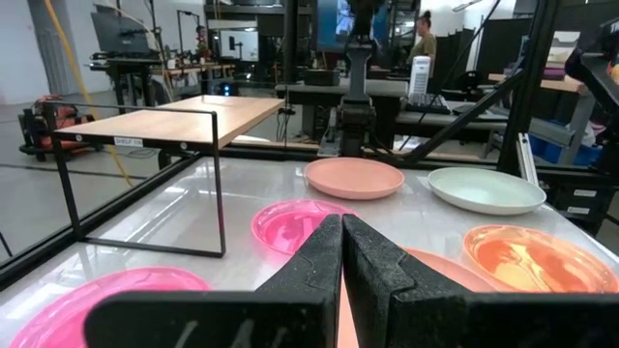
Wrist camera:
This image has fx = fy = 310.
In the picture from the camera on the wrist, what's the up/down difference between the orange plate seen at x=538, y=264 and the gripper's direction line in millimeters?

174 mm down

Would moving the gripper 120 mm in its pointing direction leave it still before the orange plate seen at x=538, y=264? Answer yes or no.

yes

